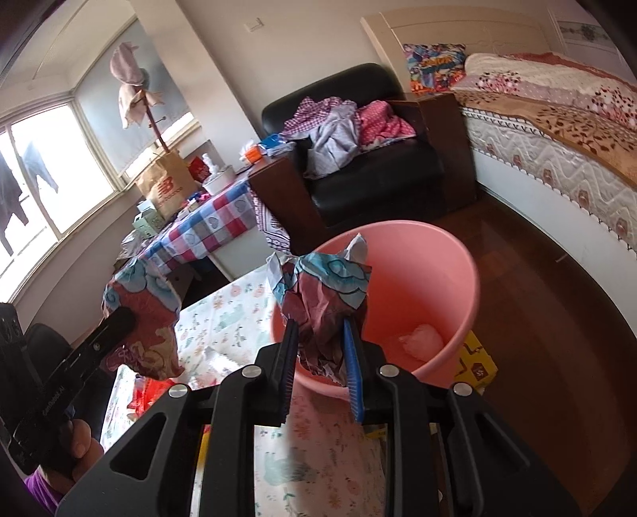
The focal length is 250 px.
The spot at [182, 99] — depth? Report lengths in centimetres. ~121.0 centimetres
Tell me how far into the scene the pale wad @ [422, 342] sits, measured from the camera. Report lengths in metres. ~0.353 metres
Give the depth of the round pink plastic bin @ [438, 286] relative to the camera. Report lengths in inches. ~11.8 inches
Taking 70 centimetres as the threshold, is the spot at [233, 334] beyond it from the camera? no
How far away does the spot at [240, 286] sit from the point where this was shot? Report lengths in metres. ~0.411 metres
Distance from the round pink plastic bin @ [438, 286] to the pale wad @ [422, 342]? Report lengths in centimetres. ~11.0 centimetres
